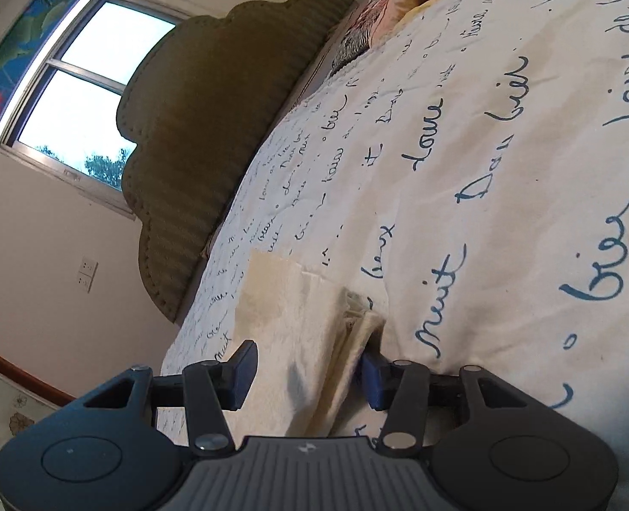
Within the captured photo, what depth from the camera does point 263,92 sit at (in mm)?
1587

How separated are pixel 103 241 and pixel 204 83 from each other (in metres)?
0.98

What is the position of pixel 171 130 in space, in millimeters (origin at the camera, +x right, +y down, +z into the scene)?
(-717, -646, 1435)

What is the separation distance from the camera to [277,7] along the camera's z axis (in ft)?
5.12

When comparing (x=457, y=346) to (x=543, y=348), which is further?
(x=457, y=346)

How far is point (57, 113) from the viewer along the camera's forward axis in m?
1.26

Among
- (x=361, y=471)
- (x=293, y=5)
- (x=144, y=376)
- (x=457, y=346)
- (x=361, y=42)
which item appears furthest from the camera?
(x=293, y=5)

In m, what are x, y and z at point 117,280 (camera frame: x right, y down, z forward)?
(-1.023, 0.118, 1.446)

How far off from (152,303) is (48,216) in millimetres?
783

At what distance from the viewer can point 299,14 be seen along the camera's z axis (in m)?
1.61

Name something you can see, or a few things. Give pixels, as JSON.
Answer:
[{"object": "window", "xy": [83, 93]}]

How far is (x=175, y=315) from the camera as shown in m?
1.53

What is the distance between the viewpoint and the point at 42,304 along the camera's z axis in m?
1.29

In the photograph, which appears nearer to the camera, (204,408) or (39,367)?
(204,408)

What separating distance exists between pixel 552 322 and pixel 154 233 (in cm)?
163.2

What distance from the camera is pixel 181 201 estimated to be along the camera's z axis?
1488mm

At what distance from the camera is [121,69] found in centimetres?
138.9

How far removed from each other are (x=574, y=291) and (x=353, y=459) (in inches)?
3.24
